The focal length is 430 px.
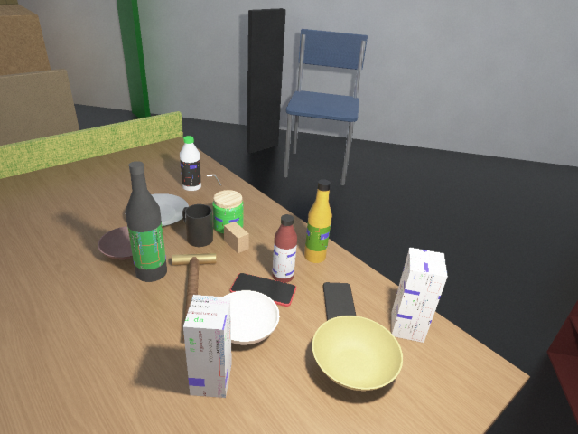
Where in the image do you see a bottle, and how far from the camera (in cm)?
(190, 165), 137.2 cm

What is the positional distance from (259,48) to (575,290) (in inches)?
87.79

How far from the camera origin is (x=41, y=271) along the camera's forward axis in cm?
105.2

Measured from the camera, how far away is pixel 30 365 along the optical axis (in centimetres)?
83.1

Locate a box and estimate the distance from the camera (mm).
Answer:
(209,345), 722 mm

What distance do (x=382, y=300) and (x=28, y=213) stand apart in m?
1.036

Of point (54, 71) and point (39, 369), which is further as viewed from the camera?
point (54, 71)

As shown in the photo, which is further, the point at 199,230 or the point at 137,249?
the point at 199,230

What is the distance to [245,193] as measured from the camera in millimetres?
1429

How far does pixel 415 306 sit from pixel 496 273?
1461 millimetres

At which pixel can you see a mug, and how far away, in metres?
[199, 226], 1.137 metres

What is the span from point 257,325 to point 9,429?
479mm

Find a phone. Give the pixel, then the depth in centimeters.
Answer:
(338, 299), 102.7 centimeters

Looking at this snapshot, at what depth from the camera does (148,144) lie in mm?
1701

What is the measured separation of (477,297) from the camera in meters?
1.973

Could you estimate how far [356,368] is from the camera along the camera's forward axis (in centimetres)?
87.1

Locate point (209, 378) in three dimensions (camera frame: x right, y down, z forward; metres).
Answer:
(-0.142, 0.291, 0.770)

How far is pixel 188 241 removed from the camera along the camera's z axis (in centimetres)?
118.3

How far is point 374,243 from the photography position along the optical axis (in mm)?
2274

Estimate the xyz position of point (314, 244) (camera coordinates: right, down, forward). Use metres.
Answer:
(0.067, 0.072, 1.117)
